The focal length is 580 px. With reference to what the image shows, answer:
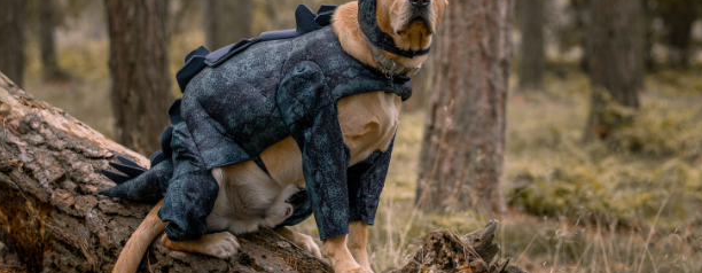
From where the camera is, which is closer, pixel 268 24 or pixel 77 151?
pixel 77 151

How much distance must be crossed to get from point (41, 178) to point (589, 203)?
12.9 feet

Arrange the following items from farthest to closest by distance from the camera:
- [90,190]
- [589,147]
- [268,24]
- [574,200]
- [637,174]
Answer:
[268,24]
[589,147]
[637,174]
[574,200]
[90,190]

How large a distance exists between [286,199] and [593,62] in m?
7.14

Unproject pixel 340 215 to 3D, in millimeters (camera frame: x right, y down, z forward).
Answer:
(-44, 315, 2357)

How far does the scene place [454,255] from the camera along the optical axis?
2.06 metres

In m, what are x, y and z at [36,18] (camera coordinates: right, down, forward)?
(-10.75, -4.02, 19.82)

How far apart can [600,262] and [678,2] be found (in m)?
21.1

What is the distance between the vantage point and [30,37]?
2087cm

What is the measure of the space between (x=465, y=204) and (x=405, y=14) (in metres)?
2.72

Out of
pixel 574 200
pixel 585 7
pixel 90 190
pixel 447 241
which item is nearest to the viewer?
pixel 447 241

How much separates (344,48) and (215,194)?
790mm

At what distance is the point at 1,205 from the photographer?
9.75 ft

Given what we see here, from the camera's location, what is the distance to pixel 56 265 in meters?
2.70

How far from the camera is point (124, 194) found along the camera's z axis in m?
2.66

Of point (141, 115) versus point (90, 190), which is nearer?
point (90, 190)

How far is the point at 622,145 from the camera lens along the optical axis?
26.5ft

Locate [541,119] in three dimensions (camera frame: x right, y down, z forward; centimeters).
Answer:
(350, -31, 1072)

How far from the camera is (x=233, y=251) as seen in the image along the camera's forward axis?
2.47m

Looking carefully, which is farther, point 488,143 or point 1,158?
point 488,143

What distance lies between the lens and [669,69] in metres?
22.1

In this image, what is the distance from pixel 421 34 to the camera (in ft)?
7.53

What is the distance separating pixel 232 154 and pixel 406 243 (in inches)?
69.5
